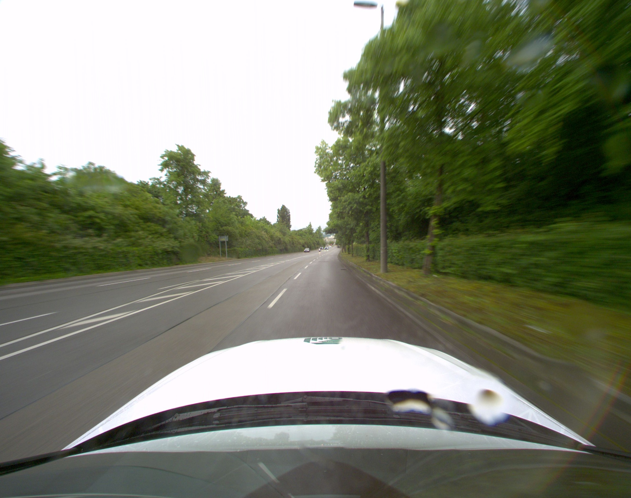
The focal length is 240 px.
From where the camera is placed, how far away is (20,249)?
10.7 m

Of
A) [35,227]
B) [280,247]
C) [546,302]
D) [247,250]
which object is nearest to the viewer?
[546,302]

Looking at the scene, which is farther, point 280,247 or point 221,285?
point 280,247

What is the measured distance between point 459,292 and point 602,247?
2.44 m

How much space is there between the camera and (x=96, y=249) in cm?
1400

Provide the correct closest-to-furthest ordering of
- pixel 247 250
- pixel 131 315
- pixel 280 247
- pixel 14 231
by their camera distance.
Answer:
pixel 131 315 → pixel 14 231 → pixel 247 250 → pixel 280 247

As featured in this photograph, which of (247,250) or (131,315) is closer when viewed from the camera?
(131,315)

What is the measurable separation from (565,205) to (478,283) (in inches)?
248

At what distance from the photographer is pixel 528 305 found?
396cm

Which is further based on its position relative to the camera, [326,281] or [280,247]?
[280,247]

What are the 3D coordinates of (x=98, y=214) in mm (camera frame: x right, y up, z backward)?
(-13920, 2079, -14854)

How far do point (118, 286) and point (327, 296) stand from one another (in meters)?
8.96

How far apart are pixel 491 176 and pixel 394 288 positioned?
15.3 ft

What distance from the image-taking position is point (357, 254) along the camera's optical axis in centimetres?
2807

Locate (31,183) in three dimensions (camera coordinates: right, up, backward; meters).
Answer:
(-14.96, 3.28, -12.24)

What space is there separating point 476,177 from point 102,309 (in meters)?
11.1

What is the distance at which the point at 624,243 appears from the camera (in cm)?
304

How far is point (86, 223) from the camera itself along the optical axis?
14421mm

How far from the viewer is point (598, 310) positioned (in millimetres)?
3285

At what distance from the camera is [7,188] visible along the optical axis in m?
10.9

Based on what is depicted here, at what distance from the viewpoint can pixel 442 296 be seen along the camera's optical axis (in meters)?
5.34

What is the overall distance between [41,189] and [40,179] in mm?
1322

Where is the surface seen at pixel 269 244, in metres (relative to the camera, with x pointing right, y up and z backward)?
(-10.54, 0.68, -49.06)
